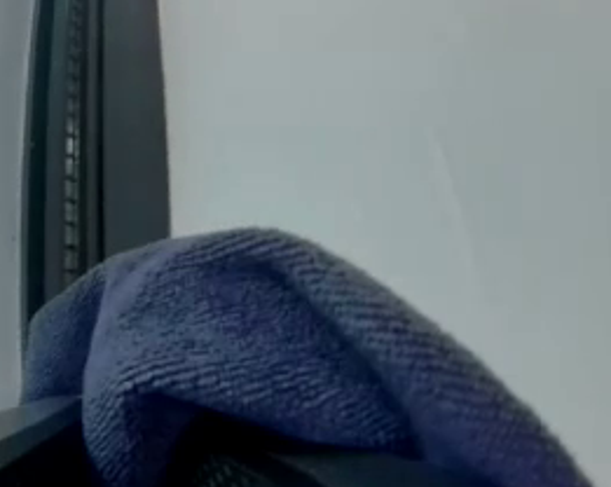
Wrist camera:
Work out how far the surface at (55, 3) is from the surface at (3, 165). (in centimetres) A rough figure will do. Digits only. 15
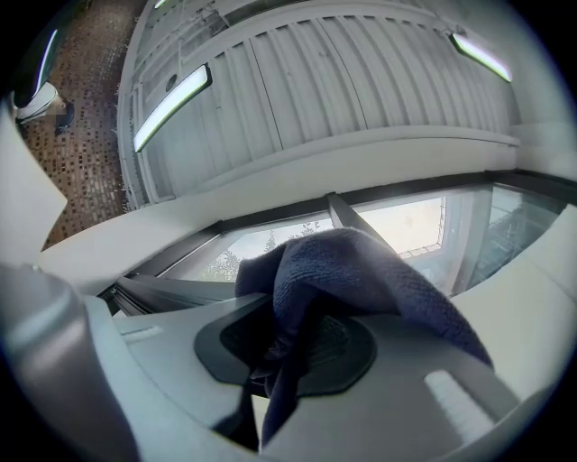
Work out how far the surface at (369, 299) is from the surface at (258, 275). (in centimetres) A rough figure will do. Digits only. 8
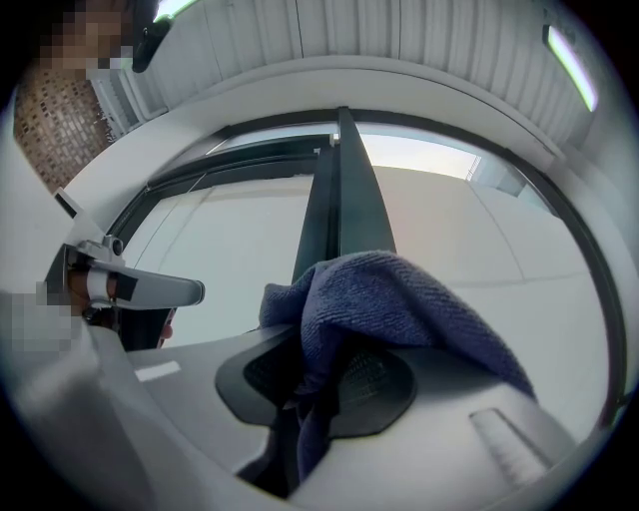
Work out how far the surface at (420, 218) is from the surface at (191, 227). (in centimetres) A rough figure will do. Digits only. 59
